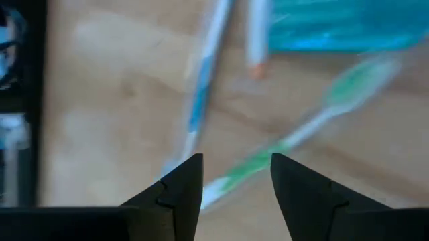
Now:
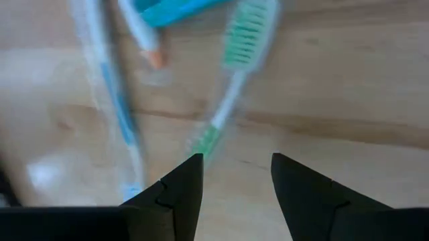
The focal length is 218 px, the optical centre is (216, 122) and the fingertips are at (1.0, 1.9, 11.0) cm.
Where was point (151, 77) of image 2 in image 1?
[239, 85]
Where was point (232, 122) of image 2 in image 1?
[304, 146]
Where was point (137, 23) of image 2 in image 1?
[259, 39]
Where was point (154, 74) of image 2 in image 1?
[245, 83]
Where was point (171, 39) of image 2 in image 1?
[278, 63]
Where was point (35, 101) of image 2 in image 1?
[114, 63]
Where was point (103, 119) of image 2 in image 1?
[180, 102]
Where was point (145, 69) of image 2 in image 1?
[238, 76]
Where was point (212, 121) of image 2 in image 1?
[285, 139]
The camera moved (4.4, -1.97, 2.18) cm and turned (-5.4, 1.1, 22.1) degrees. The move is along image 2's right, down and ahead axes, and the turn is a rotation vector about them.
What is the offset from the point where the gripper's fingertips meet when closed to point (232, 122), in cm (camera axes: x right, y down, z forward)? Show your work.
Match in image 1: (304, 146)
Lens distortion: small
With the camera's turn undone = (304, 146) rotated by (5.4, -1.1, -22.1) degrees = (298, 92)
Disparity in x = 298 − 232 = 66 px
Pixels from centre = 298 − 216 = 82 px
Depth = (focal length × move right − pixels from centre × move ahead) / disparity = (218 × 4.4 − 82 × 2.18) / 66 = (959.2 − 178.76) / 66 = 780.44 / 66 = 11.8 cm
Right of the camera = (x − centre x) × depth / focal length = (232 − 216) × 11.8 / 218 = 0.9 cm
Down from the camera = (y − centre y) × depth / focal length = (122 − 122) × 11.8 / 218 = 0.0 cm
From the fingertips = (right, down, depth) − fingertips = (0.9, 0.0, 11.8) − (1.0, 1.9, 11.0) = (-0.1, -1.9, 0.8) cm
Would closing now pinch that exact spot? maybe
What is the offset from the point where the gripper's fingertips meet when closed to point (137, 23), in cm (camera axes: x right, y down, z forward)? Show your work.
Match in image 1: (259, 39)
Lens distortion: small
With the camera's turn undone = (259, 39) rotated by (5.4, -1.1, -22.1) degrees = (217, 5)
Disparity in x = 217 − 137 = 80 px
Pixels from centre = 217 − 216 = 1 px
Depth = (focal length × move right − pixels from centre × move ahead) / disparity = (218 × 4.4 − 1 × 2.18) / 80 = (959.2 − 2.18) / 80 = 957.02 / 80 = 12.0 cm
Right of the camera = (x − centre x) × depth / focal length = (137 − 216) × 12.0 / 218 = -4.3 cm
Down from the camera = (y − centre y) × depth / focal length = (23 − 122) × 12.0 / 218 = -5.4 cm
From the fingertips = (right, down, depth) − fingertips = (-4.3, -5.4, 12.0) − (1.0, 1.9, 11.0) = (-5.3, -7.3, 1.0) cm
Would closing now pinch that exact spot? no
